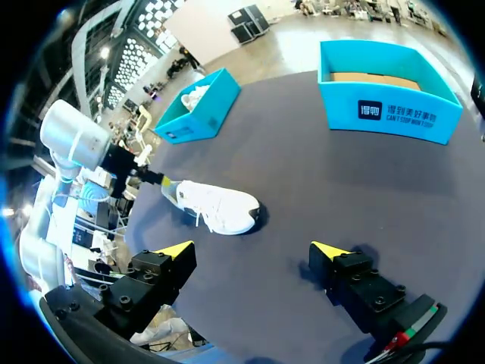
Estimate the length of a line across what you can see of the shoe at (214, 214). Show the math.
Actual span: about 10.2 cm
Edge pixels: (211, 231), (220, 187)
Span in the image = sqrt((220 - 211)^2 + (231 - 187)^2) = 45 px
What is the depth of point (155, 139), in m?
3.31
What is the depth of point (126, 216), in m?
2.62
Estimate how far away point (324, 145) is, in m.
0.35
